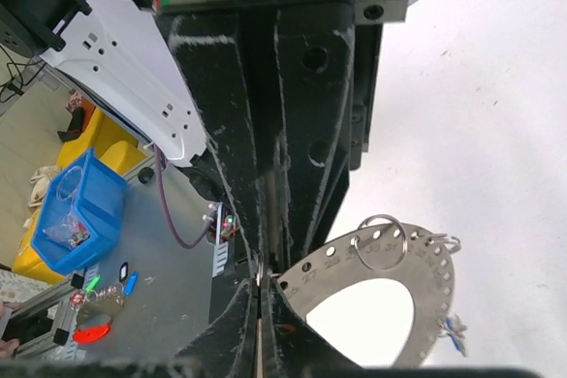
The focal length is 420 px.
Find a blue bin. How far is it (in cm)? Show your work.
Position in the image: (87, 189)
Edge pixels: (39, 256), (120, 176)
Size in the image = √((120 − 39)² + (256 − 176)²) = 114 px
Real size ≈ 24.5 cm
Depth = focal length × real size / size in the image = 420 × 24.5 / 114 = 90.3 cm
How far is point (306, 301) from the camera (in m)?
0.17
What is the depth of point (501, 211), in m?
0.40
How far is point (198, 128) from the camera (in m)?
0.54
